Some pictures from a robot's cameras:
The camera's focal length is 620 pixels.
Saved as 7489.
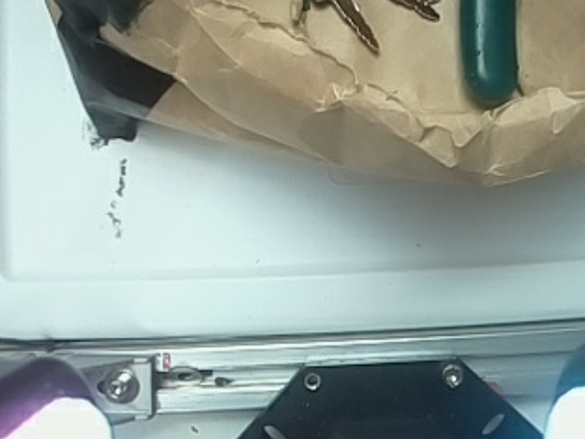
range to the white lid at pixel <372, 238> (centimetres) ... 28
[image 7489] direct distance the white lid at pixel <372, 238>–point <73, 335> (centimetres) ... 14
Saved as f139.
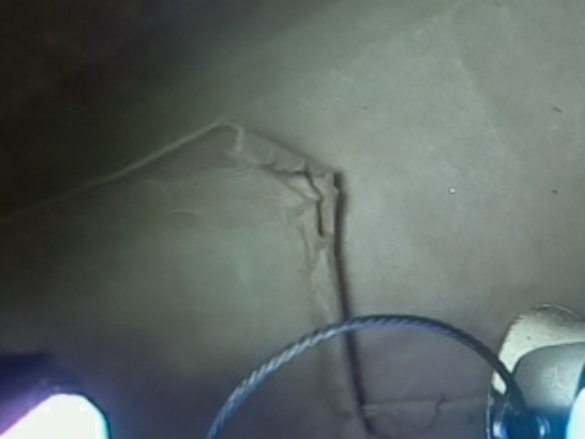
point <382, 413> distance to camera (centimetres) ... 10
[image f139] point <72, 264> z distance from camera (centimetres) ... 12
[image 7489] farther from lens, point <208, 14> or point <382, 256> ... point <382, 256>
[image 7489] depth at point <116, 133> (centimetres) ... 28
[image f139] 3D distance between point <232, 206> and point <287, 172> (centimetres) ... 1
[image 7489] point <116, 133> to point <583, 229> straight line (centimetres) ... 22
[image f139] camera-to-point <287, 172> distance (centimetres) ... 11
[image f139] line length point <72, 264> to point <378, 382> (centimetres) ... 6
